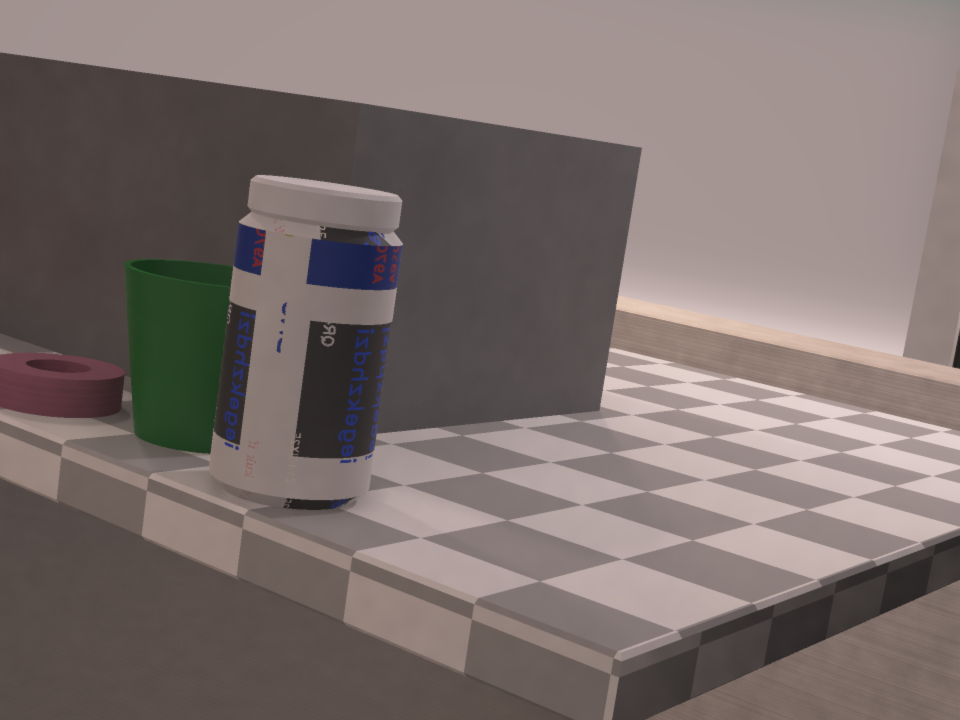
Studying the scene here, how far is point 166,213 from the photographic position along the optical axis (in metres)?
0.811

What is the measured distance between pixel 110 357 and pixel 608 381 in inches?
15.17

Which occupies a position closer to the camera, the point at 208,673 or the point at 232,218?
the point at 232,218

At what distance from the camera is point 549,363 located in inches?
35.19

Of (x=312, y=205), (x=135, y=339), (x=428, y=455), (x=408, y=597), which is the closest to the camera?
(x=408, y=597)

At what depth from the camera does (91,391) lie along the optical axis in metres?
0.717

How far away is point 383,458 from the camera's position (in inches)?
28.60

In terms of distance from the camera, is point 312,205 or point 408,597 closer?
point 408,597

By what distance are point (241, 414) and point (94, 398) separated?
0.146 metres

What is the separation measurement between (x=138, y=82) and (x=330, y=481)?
323 millimetres

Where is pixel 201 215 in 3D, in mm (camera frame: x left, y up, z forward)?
(150, 78, 793)

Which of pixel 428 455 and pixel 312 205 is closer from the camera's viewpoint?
pixel 312 205

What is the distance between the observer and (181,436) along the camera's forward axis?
0.679 meters

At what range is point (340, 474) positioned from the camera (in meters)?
0.611

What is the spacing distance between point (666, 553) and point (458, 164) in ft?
0.860

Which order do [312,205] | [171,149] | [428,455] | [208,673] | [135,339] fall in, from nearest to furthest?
[312,205] < [135,339] < [428,455] < [171,149] < [208,673]

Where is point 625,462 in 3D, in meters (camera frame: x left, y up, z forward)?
(-0.079, -0.056, 0.802)

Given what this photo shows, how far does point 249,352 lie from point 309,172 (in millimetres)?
169

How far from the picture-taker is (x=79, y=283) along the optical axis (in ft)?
2.822

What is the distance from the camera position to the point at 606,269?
921 mm

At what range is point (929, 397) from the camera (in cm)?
209.5

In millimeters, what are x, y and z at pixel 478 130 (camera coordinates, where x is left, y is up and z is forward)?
(1, 124, 795)

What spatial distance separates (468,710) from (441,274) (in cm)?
178.3
